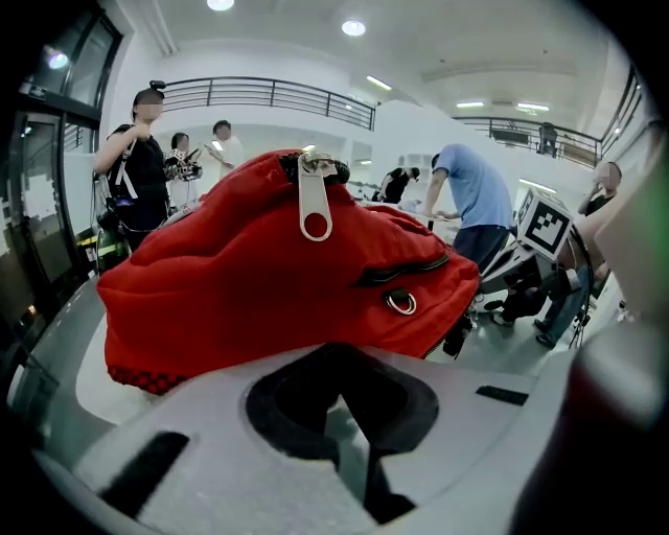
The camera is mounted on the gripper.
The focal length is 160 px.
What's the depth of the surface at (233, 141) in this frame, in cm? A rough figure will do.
Maybe 135cm.
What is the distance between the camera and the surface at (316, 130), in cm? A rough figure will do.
Approximately 332cm.
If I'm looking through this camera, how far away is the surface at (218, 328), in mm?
Around 75mm.
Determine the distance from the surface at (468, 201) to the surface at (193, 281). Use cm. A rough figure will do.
Best guess: 127cm.
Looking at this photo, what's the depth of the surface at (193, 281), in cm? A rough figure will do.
About 7cm from the camera.
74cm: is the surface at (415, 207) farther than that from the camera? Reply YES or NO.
YES
